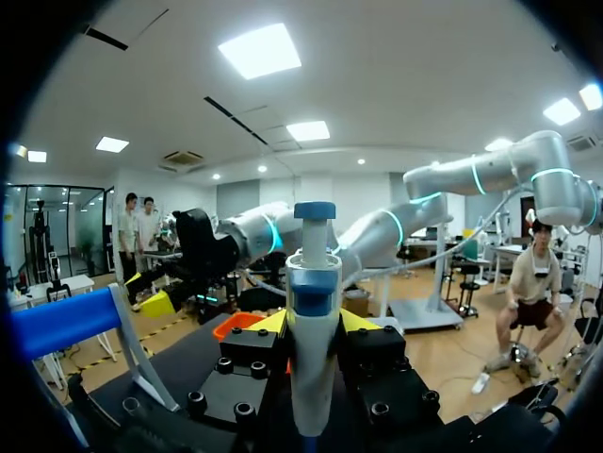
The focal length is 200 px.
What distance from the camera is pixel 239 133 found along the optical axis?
2787mm

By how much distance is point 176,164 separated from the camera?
143.02 inches

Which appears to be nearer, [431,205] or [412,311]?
[431,205]

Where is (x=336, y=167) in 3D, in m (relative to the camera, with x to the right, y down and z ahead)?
(0.633, -1.683, 4.704)

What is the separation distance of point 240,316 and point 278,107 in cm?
247.8

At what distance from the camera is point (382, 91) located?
1.74 m

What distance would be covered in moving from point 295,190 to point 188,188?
3.16 meters

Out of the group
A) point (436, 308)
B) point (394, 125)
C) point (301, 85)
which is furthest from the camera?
point (394, 125)

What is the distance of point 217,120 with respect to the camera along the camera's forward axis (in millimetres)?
2241

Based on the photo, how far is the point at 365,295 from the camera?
2.17 metres

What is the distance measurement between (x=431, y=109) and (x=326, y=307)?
9.660ft

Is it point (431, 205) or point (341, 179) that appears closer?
point (431, 205)

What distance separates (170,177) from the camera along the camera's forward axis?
414.7 cm

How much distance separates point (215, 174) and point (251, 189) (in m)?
1.33

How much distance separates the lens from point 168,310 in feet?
0.56

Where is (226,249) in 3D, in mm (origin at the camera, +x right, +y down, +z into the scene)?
(-131, 21, 291)

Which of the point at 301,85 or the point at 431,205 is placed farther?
the point at 301,85

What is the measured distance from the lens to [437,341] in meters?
1.49

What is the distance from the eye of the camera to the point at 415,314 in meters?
1.95

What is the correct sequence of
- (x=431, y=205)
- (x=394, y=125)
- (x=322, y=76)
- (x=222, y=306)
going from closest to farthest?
(x=431, y=205)
(x=322, y=76)
(x=222, y=306)
(x=394, y=125)

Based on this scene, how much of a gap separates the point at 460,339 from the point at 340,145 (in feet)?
11.92

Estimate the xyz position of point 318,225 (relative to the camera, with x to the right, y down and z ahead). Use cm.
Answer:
(0.4, -0.5, 9.3)

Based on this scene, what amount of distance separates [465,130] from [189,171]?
18.932ft
